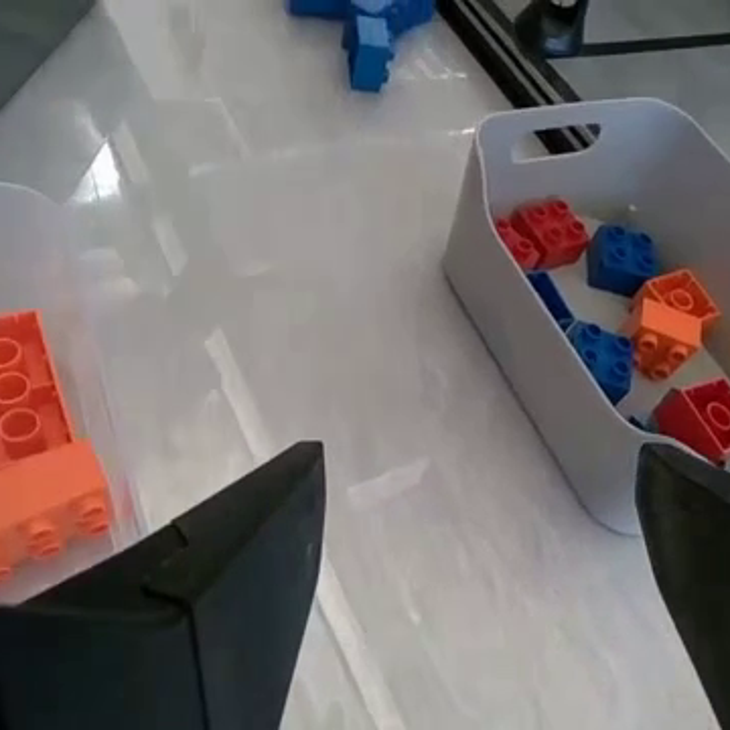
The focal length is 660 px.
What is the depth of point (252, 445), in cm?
27.4
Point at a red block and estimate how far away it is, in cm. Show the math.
Location: (544, 220)
Edge pixels: (534, 202), (571, 263)
Size in pixels = sqrt((571 - 534)^2 + (263 - 202)^2) = 71 px
True size: about 3.9 cm
Depth = focal length * true size / size in pixels = 660 * 3.9 / 71 = 36.3 cm
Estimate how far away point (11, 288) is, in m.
0.28
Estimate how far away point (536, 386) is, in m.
0.30
